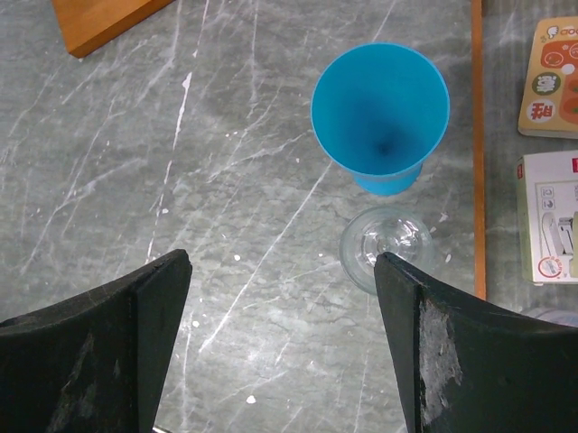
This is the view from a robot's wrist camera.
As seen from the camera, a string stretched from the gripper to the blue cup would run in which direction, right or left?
Right.
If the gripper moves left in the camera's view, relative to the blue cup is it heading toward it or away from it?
Away from it.
